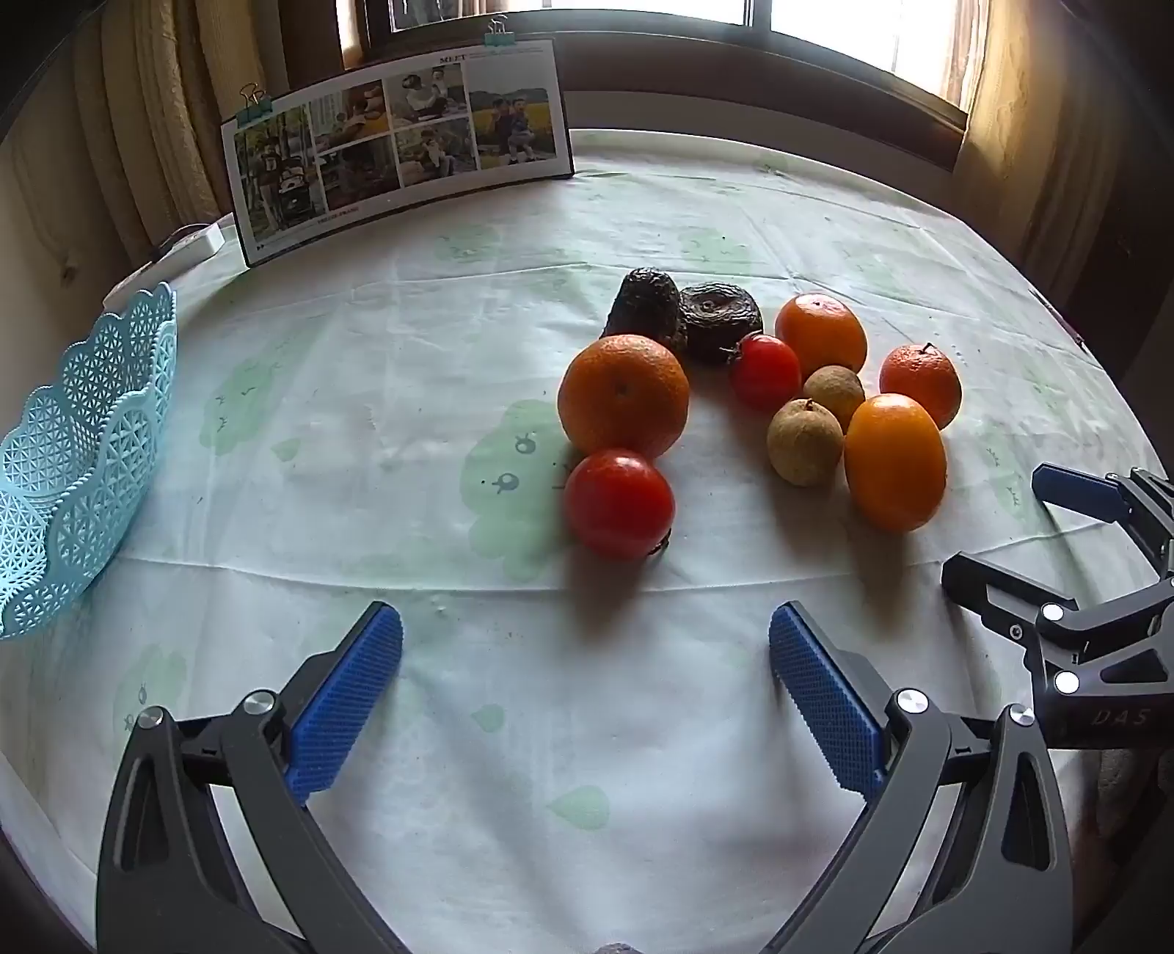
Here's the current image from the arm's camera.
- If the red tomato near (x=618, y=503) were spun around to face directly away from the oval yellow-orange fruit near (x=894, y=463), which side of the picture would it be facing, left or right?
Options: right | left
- left
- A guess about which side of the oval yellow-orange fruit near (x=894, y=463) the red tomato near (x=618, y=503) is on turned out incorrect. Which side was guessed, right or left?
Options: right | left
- right
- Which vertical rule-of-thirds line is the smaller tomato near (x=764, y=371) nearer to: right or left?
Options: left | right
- right
